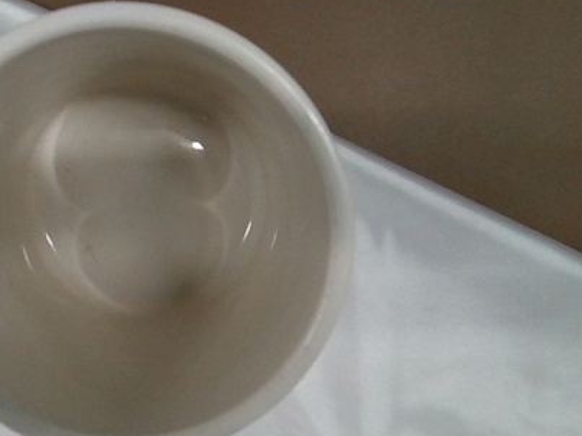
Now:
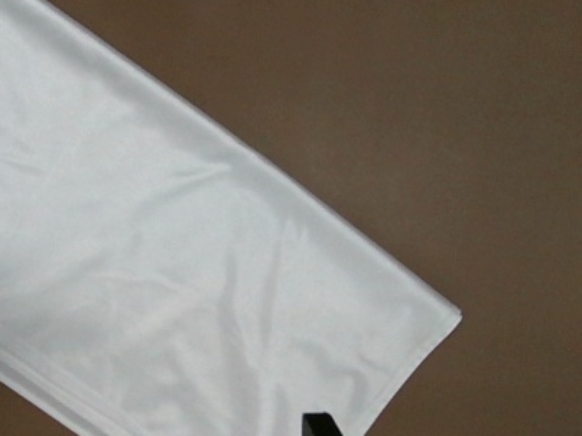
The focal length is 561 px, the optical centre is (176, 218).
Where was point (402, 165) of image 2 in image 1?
[549, 75]
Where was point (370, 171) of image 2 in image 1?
[490, 99]
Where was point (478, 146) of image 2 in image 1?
out of view
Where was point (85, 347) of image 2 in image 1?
out of view
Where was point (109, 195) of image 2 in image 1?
hidden
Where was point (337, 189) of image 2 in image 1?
[433, 146]
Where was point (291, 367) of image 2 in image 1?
out of view
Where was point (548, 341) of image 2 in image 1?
out of view
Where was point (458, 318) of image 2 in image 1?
out of view
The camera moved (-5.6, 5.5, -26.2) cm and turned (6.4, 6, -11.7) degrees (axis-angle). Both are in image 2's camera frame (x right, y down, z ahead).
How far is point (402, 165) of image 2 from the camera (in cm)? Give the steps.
Match in image 1: (549, 75)
Lens distortion: small
With the camera's turn undone = (549, 75) rotated by (-6.4, -6, 11.7) degrees = (478, 213)
Shift in x = 478 − 402 = 76 px
Pixels from centre = 478 − 176 = 302 px
Depth = (focal length × move right − pixels from centre × move ahead) / shift = (561 × (-5.6) − 302 × (-26.2)) / 76 = (-3141.6 − (-7912.4)) / 76 = 4770.8 / 76 = 62.8 cm
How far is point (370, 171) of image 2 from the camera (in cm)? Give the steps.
Match in image 1: (490, 99)
Lens distortion: small
With the camera's turn undone = (490, 99) rotated by (-6.4, -6, 11.7) degrees = (424, 223)
Shift in x = 424 − 370 = 54 px
Pixels from centre = 424 − 176 = 248 px
Depth = (focal length × move right − pixels from centre × move ahead) / shift = (561 × (-5.6) − 248 × (-26.2)) / 54 = (-3141.6 − (-6497.6)) / 54 = 3356 / 54 = 62.1 cm
